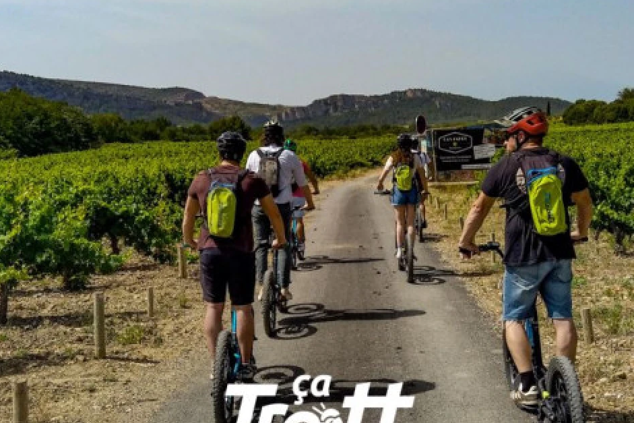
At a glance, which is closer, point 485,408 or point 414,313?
point 485,408

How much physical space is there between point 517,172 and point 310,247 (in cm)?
1164

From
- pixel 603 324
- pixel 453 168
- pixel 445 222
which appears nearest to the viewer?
pixel 603 324

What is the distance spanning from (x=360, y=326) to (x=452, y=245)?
775cm

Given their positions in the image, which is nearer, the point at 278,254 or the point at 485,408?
the point at 485,408

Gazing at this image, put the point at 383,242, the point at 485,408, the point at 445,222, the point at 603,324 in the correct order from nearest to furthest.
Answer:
the point at 485,408, the point at 603,324, the point at 383,242, the point at 445,222

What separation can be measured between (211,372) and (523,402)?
11.3 feet

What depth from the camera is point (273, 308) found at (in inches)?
322

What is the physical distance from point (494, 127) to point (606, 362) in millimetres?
31603

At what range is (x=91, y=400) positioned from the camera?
6439 millimetres

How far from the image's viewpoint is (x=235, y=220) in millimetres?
5484

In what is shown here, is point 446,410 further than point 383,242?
No

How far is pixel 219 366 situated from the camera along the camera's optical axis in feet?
17.0

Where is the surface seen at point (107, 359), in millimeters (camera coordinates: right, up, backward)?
(-2406, -1695, -7822)

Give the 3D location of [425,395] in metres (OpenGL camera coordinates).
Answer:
(0.98, -1.66, -6.12)

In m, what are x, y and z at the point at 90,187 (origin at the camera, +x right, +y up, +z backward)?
(-5.26, 0.55, -15.91)

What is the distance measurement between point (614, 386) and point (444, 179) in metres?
28.9

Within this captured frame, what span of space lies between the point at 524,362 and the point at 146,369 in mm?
4235

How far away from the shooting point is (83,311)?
10458mm

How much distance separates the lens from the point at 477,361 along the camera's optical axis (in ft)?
23.3

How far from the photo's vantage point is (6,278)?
28.9 ft

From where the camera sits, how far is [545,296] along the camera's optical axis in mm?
4843

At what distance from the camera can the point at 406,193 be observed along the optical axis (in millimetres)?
11467
